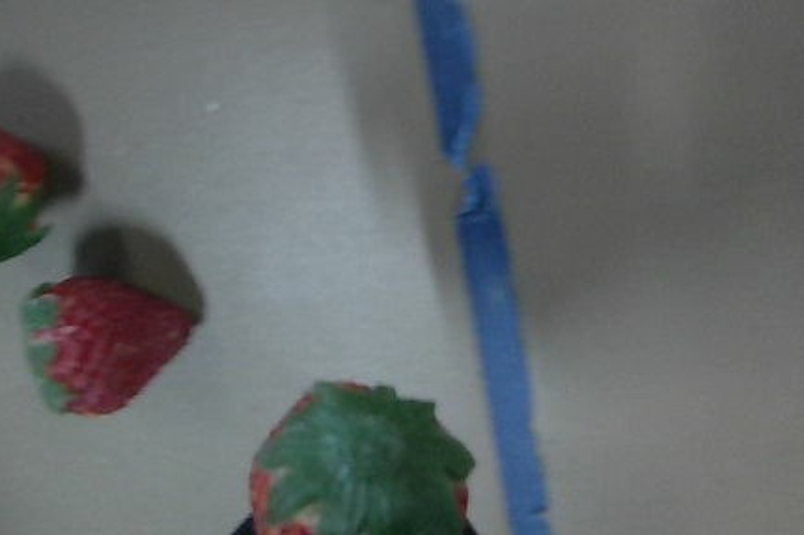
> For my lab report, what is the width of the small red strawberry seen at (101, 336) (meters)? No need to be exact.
0.03 m
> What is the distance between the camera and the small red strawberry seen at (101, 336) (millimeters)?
185 mm
